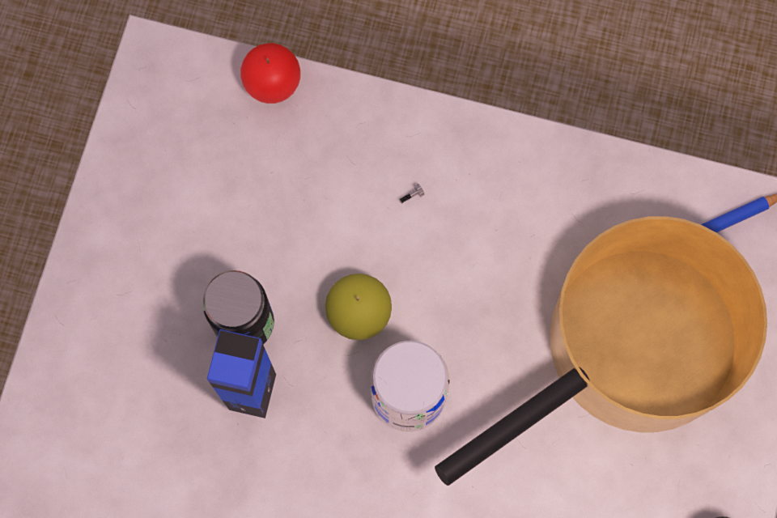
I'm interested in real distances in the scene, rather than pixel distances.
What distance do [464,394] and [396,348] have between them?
0.135 meters

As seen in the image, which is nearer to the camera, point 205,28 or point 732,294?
point 732,294

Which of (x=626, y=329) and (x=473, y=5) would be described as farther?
(x=473, y=5)

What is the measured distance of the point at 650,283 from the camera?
4.994 ft

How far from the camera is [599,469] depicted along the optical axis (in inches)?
58.18

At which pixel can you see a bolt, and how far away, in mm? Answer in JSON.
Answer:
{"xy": [413, 193], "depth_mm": 1541}

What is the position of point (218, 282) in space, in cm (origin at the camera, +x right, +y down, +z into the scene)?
(-16.5, 2.2, 141.2)

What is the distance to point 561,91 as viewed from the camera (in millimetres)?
2432

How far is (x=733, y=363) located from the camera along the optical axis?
58.80 inches

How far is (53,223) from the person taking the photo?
7.796ft

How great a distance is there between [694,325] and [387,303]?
0.322 m

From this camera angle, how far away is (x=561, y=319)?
1399 mm

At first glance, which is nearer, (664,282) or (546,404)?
(546,404)

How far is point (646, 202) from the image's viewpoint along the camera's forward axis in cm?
154.8

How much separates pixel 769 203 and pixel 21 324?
128.3cm

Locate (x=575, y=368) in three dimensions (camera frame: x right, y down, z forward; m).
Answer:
(0.178, 0.105, 1.392)

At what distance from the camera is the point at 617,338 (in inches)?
59.35

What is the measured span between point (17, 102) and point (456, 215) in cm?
114.2

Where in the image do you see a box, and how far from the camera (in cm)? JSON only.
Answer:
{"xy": [242, 373], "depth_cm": 131.1}
